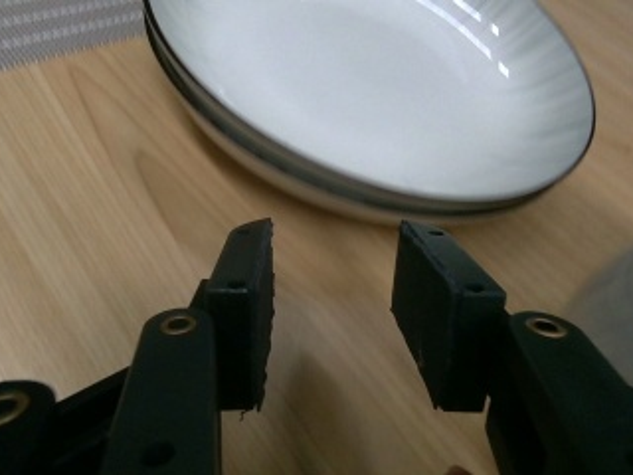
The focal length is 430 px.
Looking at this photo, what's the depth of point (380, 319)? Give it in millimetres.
143 millimetres
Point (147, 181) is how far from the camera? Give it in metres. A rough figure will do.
0.14 metres
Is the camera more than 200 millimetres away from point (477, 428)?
no
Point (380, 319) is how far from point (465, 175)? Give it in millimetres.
70 millimetres
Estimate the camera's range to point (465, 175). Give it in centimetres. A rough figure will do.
17 centimetres
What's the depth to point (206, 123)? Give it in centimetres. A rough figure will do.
13 centimetres
